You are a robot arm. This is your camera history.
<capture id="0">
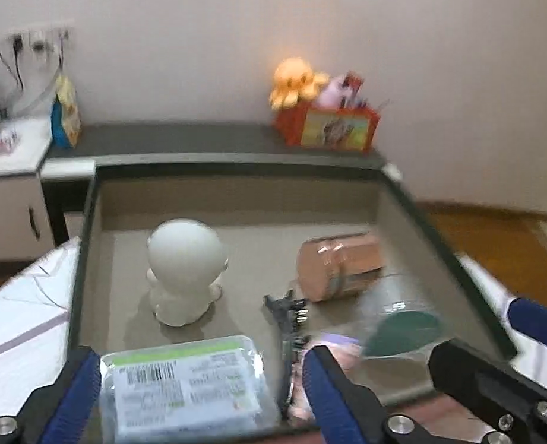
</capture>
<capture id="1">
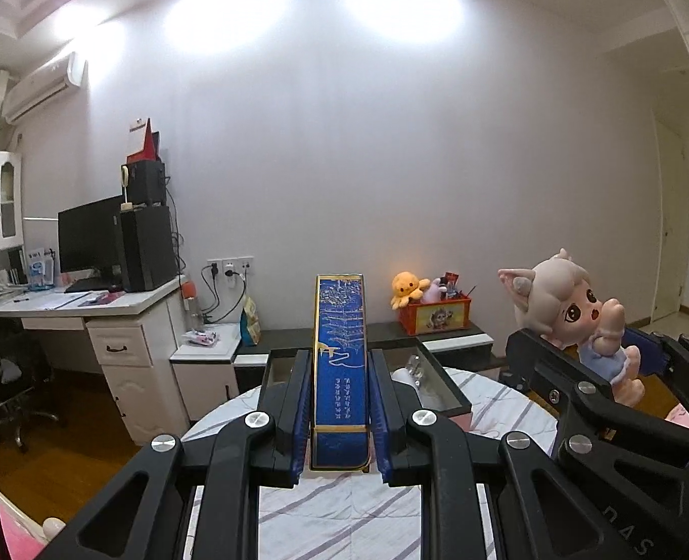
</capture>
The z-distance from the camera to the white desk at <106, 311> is 92.3 cm.
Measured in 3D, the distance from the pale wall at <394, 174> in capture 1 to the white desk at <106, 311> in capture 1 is 139.9 cm.
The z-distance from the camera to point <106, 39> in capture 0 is 99.4 cm.
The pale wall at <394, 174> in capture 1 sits 143.4 cm from the camera.
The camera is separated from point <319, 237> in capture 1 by 146.6 cm.
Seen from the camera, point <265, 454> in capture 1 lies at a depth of 6.9 cm.
